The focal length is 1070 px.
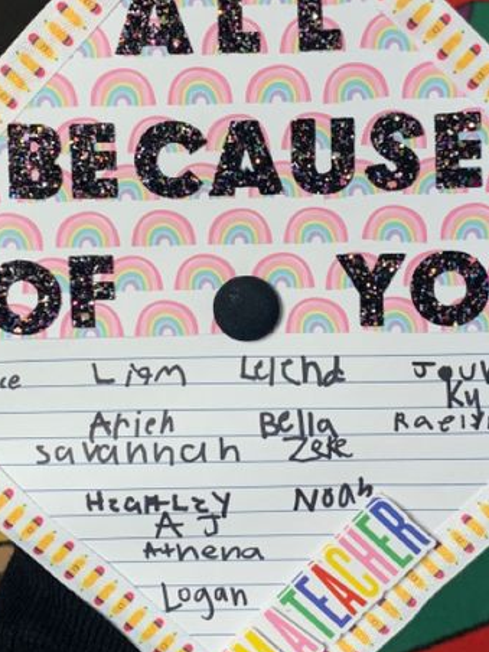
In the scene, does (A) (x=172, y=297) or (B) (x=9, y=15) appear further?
(B) (x=9, y=15)

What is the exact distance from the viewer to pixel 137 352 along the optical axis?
0.58 meters

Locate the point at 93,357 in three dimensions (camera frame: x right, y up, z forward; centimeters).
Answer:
(-8, -2, 58)

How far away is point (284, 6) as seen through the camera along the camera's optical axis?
20.4 inches

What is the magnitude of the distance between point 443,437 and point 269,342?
11 centimetres

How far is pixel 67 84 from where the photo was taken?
540 mm

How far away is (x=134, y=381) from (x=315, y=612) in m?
0.16

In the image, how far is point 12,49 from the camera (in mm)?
530

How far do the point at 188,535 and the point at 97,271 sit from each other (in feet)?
0.51

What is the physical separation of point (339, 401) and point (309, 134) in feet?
0.47

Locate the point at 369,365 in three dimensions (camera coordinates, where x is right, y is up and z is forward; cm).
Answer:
(7, -2, 57)

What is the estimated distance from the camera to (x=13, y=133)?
548 mm

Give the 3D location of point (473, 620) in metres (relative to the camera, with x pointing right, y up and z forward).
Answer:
(0.26, -0.34, 1.25)

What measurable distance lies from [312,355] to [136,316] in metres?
0.10

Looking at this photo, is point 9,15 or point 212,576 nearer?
point 212,576

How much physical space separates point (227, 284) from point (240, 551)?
15 cm

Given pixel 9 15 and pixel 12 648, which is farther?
pixel 9 15

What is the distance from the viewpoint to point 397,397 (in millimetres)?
576

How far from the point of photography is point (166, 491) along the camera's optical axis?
0.60m

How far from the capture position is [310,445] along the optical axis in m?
0.58

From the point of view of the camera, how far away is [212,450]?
0.59m
